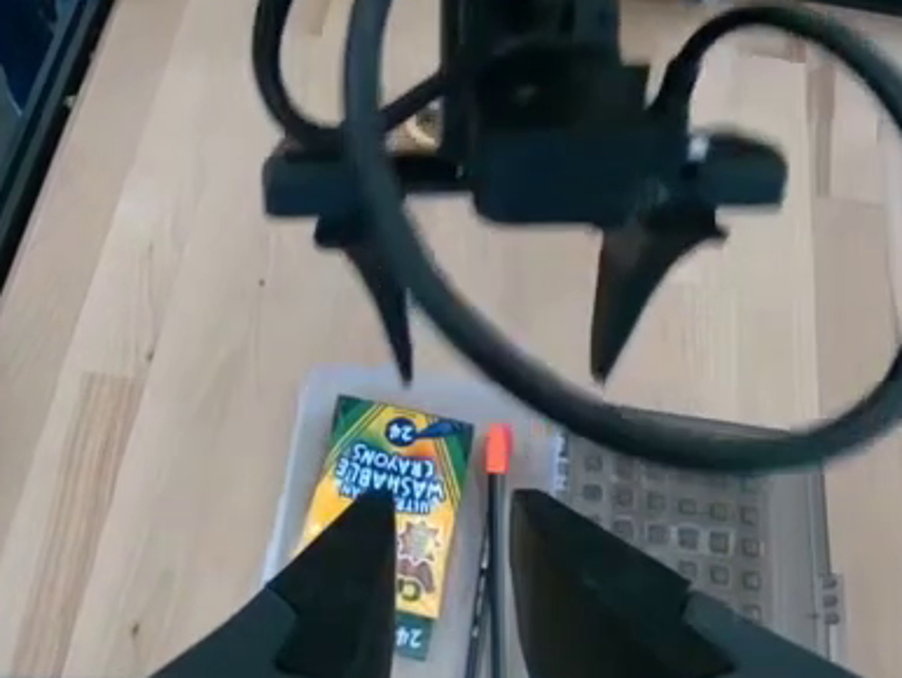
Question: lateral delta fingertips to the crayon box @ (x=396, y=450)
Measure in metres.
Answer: The left-right offset of the crayon box with respect to the end effector is 0.002 m to the left.

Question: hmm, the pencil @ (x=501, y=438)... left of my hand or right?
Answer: The pencil @ (x=501, y=438) lies to the gripper's right.

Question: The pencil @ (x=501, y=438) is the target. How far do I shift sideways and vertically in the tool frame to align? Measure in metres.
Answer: The sideways and vertical offset from the gripper's axis to the pencil @ (x=501, y=438) is 0.053 m to the right and 0.107 m down.

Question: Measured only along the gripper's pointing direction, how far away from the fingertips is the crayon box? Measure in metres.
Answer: Counting only the direction the gripper points, the crayon box is ahead of the jaw tips by 0.239 m.

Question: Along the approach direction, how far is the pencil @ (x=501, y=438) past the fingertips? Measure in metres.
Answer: In the pointing direction, the distance still to close between the jaws and the pencil @ (x=501, y=438) is 0.260 m.

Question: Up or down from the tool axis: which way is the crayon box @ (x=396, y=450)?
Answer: For pointing at the crayon box @ (x=396, y=450), the required vertical shift in the gripper's frame is down.

